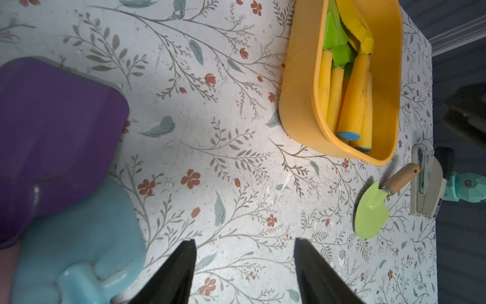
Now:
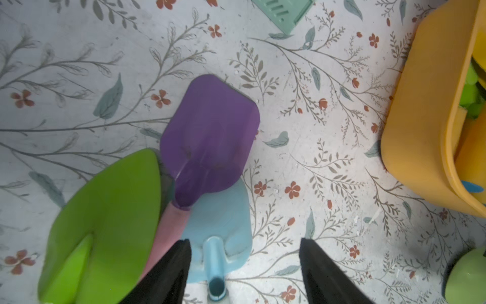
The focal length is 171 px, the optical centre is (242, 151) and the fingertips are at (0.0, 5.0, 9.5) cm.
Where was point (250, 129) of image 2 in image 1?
[109, 120]
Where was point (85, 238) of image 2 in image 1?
out of view
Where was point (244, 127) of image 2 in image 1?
[99, 120]
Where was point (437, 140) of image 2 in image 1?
[310, 98]
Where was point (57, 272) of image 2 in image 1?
out of view
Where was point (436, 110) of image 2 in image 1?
[307, 69]
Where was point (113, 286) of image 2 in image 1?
out of view
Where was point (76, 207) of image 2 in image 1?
out of view
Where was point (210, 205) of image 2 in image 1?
[63, 228]
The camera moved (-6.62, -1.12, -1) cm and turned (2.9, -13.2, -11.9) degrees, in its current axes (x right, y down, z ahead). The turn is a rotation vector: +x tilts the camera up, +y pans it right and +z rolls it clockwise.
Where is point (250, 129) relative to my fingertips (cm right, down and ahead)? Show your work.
In image 1: (109, 120)
Lens distortion: small
Corrected for the turn = (109, 120) rotated by (-2.9, 13.2, 11.9) degrees = (171, 113)
Disparity in x = 171 − 250 = -79 px
Pixels from centre = 171 − 242 = -71 px
Depth = (focal length × move right − pixels from centre × move ahead) / disparity = (171 × (-6.62) − (-71) × (-1)) / (-79) = (-1132.02 − 71) / (-79) = -1203.02 / (-79) = 15.2 cm
Right of the camera = (x − centre x) × depth / focal length = (250 − 242) × 15.2 / 171 = 0.7 cm
Down from the camera = (y − centre y) × depth / focal length = (129 − 151) × 15.2 / 171 = -2.0 cm
From the fingertips = (right, down, depth) − fingertips = (0.7, -2.0, 15.2) − (0.0, 5.0, 9.5) = (0.7, -7.0, 5.7) cm
Would closing now pinch that exact spot? no
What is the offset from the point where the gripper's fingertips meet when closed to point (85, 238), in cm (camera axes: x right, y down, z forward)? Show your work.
In image 1: out of view, so can't triangulate
Depth by eye ≈ 10.8 cm
Right of the camera ≈ -9.9 cm
Down from the camera ≈ 5.2 cm
From the fingertips = (right, down, depth) − fingertips = (-9.9, 5.2, 10.8) − (0.0, 5.0, 9.5) = (-9.9, 0.2, 1.3) cm
Would closing now pinch that exact spot? no
